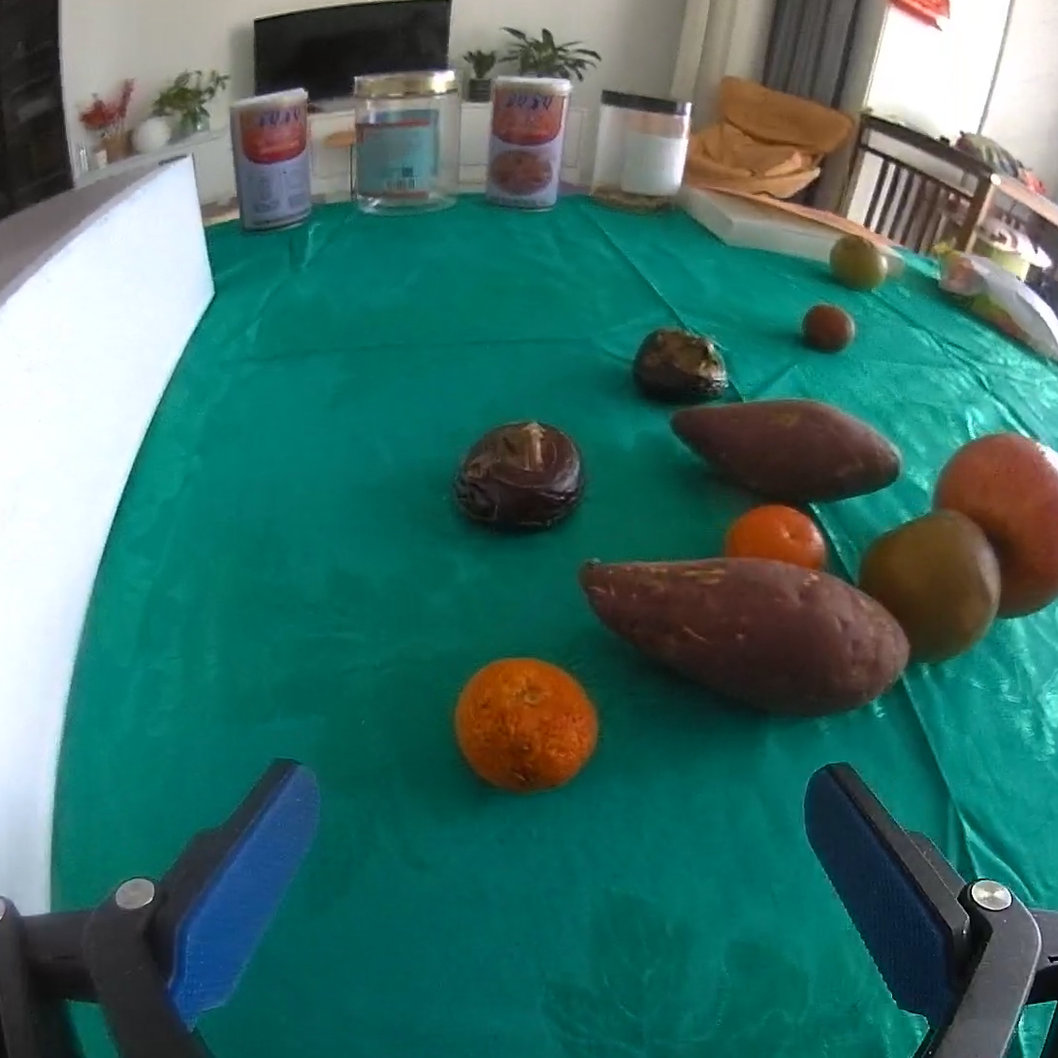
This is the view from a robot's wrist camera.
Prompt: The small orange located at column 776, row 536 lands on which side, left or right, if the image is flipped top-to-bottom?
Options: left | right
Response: right

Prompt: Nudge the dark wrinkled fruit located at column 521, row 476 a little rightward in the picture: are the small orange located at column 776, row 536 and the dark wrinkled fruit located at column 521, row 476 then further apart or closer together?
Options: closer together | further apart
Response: closer together

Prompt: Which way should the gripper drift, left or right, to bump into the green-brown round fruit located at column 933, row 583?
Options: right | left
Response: right

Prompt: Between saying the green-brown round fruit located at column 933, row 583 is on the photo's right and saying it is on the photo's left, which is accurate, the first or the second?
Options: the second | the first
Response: the first

